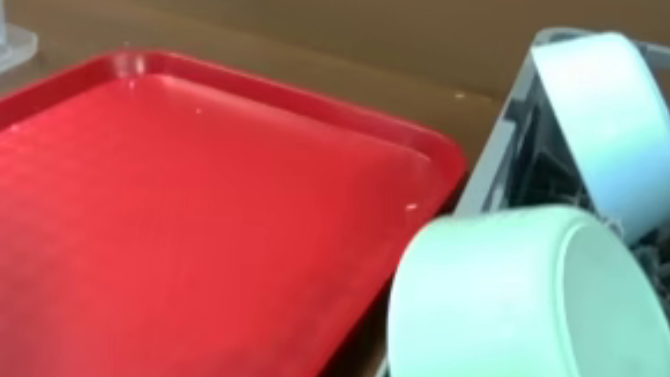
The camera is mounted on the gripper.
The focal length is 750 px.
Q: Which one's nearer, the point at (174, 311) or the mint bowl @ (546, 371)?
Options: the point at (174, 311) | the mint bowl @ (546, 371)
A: the mint bowl @ (546, 371)
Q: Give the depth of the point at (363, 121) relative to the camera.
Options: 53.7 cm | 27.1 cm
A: 53.7 cm
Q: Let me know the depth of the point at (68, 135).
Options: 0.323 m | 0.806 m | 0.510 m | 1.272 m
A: 0.510 m
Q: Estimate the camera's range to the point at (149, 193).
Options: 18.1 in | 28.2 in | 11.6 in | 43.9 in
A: 18.1 in
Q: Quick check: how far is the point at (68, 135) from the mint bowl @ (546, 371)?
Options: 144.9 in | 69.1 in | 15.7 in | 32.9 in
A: 15.7 in
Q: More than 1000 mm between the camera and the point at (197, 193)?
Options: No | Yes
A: No
